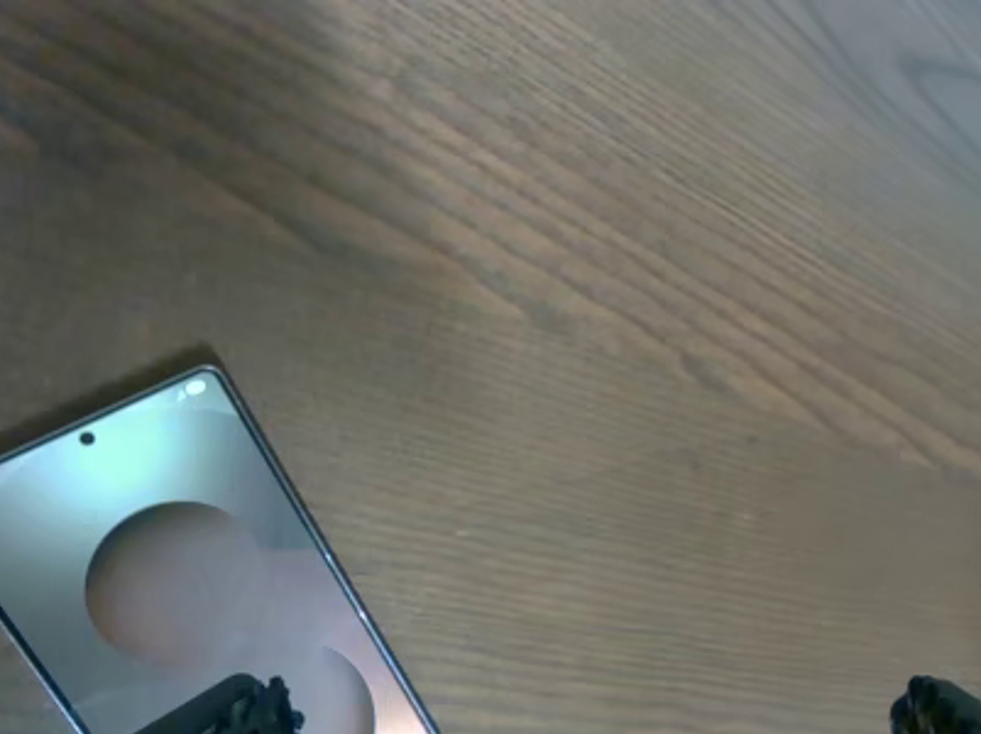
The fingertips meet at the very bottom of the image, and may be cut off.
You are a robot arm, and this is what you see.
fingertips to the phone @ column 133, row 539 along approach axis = 112 millimeters
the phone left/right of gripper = Left
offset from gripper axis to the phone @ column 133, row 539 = Left by 126 millimeters, then down by 48 millimeters
